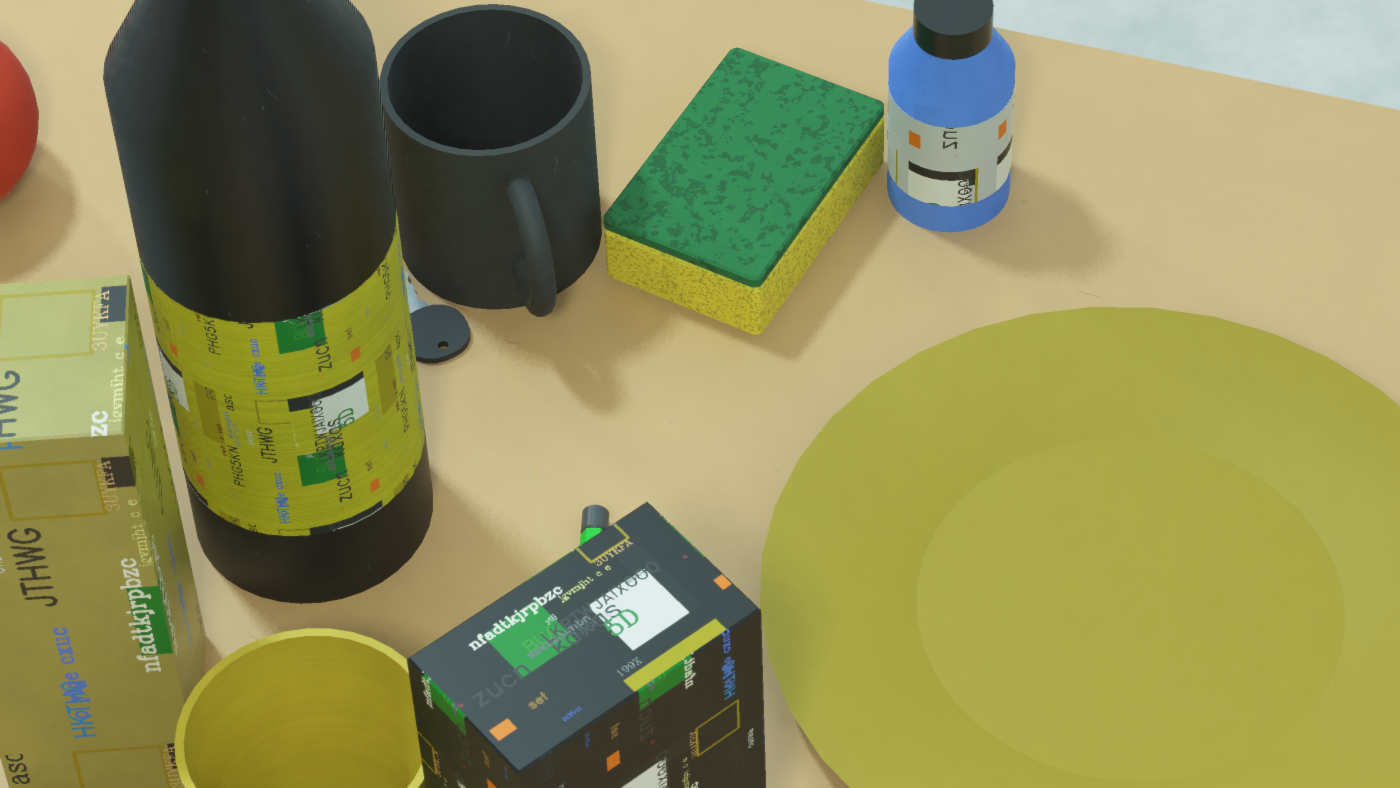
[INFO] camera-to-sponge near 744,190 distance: 150cm
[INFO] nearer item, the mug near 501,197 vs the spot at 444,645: the spot at 444,645
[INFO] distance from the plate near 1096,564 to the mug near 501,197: 26cm
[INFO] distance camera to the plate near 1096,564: 142cm
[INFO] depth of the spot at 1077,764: 136cm
